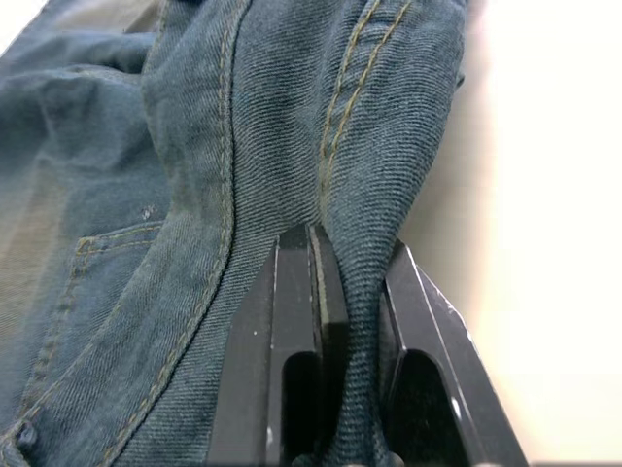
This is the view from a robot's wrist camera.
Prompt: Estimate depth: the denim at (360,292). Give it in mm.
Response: 65 millimeters

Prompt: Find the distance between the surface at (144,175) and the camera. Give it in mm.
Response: 151 millimeters

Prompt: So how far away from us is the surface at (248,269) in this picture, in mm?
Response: 99 millimeters

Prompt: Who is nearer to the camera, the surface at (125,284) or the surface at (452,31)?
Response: the surface at (452,31)

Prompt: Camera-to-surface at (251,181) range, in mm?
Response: 104 millimeters

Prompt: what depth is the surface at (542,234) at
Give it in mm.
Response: 97 millimeters

